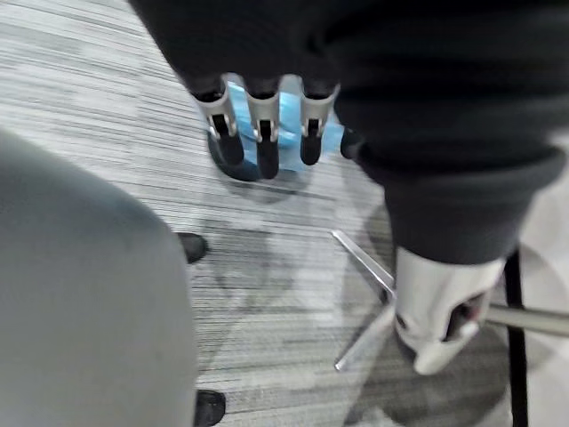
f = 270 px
Question: So how far away from us is point [87, 319] in this picture?
Answer: Approximately 11.1 cm.

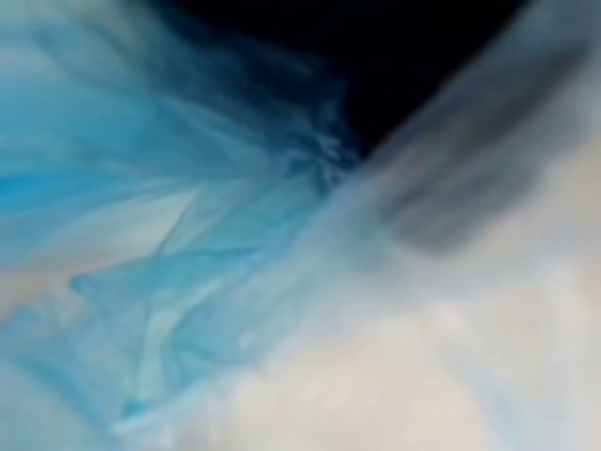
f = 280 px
Question: So how far away from us is point [182, 20] in this picture?
Answer: Approximately 7.5 cm.

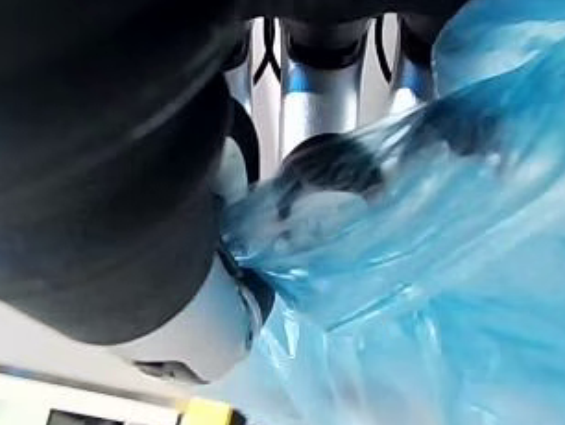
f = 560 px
Question: So how far away from us is point [366, 211] in this picture?
Answer: Approximately 9.8 cm.

